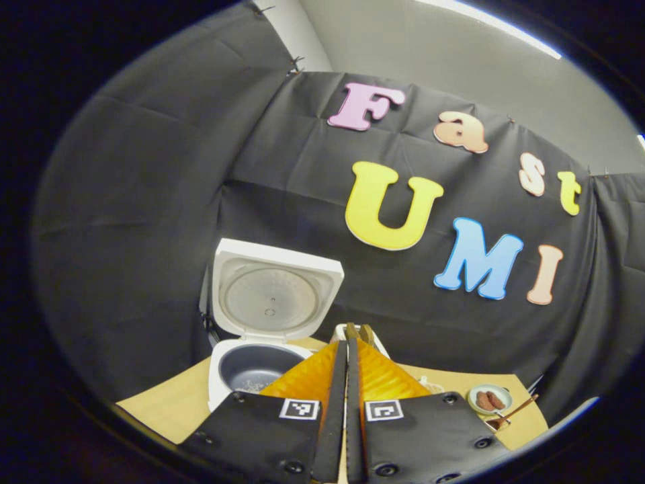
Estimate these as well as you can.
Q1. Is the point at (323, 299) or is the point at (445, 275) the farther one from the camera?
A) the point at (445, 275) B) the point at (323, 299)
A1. A

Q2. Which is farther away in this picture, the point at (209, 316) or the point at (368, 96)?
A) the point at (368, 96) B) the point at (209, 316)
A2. B

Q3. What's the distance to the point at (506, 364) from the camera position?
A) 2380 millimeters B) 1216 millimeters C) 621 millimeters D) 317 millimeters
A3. C

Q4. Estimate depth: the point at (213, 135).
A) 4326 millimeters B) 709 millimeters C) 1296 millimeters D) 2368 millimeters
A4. B

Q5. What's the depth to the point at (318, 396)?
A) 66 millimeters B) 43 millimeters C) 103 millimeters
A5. A

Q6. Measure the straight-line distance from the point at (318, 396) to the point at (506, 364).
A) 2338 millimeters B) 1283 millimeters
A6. B

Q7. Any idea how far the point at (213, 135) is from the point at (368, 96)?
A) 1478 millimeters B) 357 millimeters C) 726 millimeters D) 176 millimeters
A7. C

